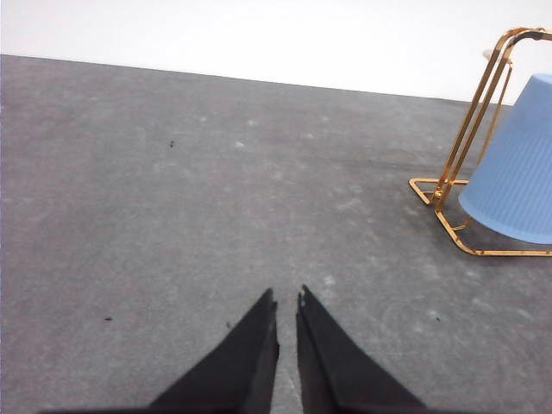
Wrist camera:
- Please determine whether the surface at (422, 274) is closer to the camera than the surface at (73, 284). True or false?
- false
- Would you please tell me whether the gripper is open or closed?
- Nearly closed, with a small gap.
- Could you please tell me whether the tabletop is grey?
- Yes, it is grey.
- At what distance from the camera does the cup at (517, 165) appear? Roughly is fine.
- about 29 cm
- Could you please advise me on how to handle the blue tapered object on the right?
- Grip its sides gently, avoiding the wire frame.
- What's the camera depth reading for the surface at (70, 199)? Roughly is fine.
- about 33 cm
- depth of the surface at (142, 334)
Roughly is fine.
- about 23 cm
